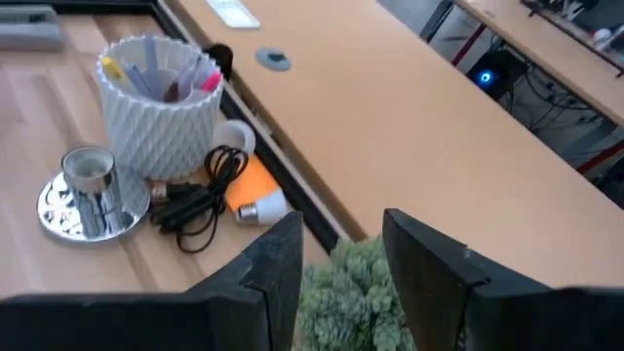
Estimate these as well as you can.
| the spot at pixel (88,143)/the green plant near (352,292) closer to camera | the green plant near (352,292) |
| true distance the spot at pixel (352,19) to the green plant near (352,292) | 885 millimeters |
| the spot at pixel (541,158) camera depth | 813 millimeters |
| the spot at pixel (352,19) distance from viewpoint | 932 millimeters |
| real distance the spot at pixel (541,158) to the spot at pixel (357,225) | 652 millimeters |
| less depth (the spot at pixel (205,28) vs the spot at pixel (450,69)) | the spot at pixel (205,28) |
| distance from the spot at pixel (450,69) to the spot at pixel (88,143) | 961 millimeters |
